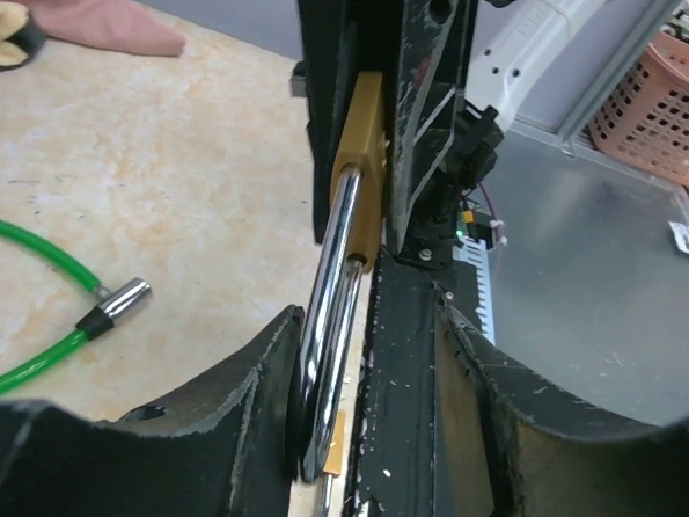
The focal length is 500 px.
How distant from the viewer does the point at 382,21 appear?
180mm

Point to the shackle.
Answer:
(330,286)

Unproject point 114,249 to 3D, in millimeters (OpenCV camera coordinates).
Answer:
(-199, -8, 443)

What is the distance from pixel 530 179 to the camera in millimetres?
720

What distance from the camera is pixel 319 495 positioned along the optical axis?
1.195 feet

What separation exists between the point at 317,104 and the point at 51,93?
0.489 meters

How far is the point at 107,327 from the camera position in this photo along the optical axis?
38.3cm

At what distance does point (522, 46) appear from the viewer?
45.3 cm

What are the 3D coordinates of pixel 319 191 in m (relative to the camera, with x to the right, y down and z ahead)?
(-0.009, -0.023, 0.173)

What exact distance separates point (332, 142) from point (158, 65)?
0.543m

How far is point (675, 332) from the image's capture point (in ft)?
1.958

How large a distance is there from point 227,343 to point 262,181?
20.4 cm

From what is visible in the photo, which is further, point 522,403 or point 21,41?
point 21,41

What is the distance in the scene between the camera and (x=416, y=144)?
207 millimetres

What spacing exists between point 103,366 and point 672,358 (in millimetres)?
593

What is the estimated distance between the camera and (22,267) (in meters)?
0.407

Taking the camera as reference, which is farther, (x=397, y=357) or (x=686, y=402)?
(x=686, y=402)

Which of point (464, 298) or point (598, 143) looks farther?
point (598, 143)
